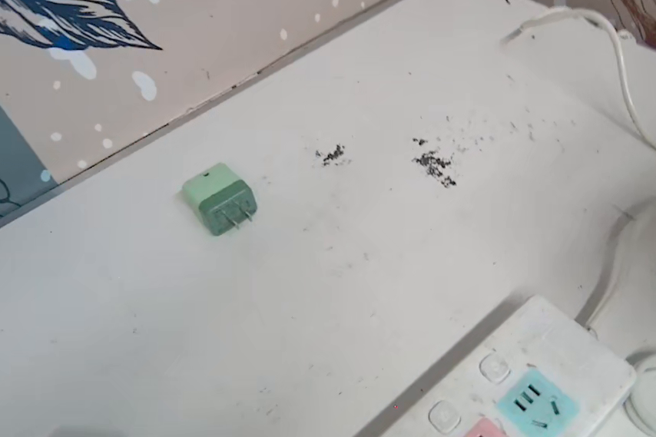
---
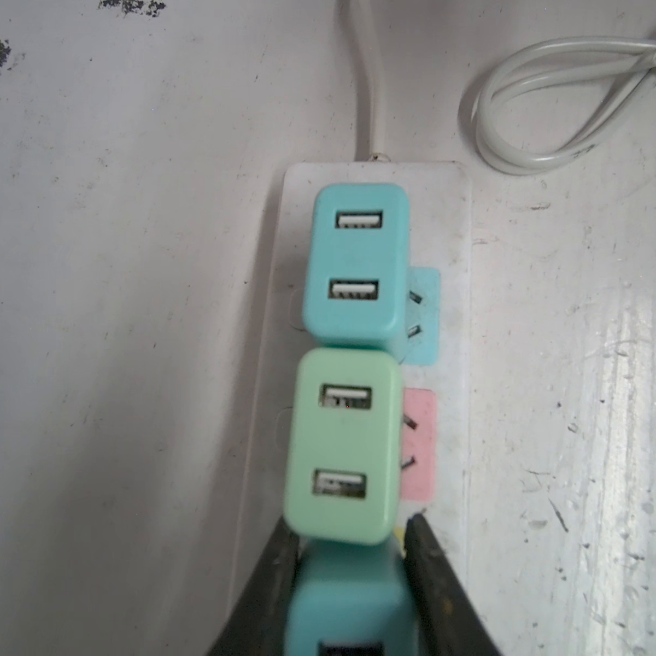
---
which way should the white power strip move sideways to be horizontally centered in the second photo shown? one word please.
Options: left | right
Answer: left
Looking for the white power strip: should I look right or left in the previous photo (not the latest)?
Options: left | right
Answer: right
